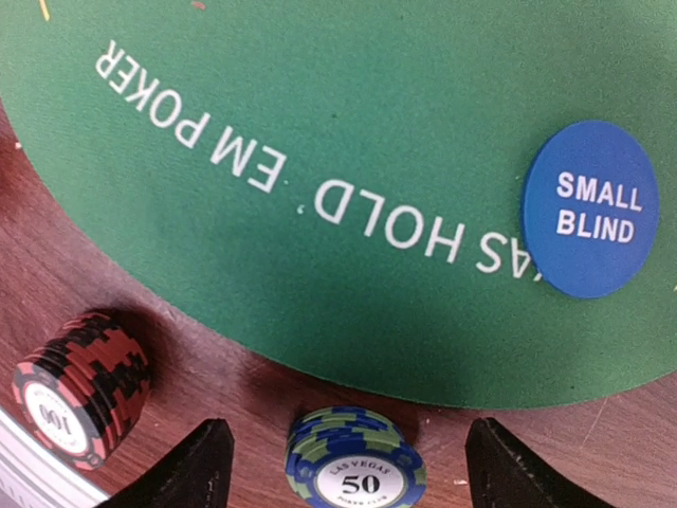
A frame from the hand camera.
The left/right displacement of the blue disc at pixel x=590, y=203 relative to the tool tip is 6.3 cm to the right.
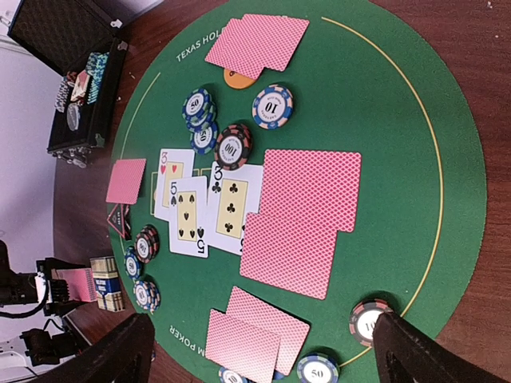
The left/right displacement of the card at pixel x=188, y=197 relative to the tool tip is 8.2 cm to the left.
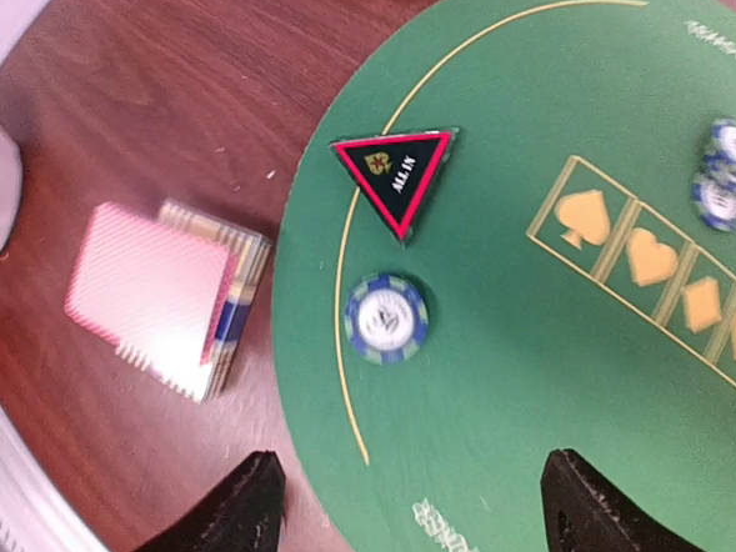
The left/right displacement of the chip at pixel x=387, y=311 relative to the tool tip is 1.1 cm to the left.
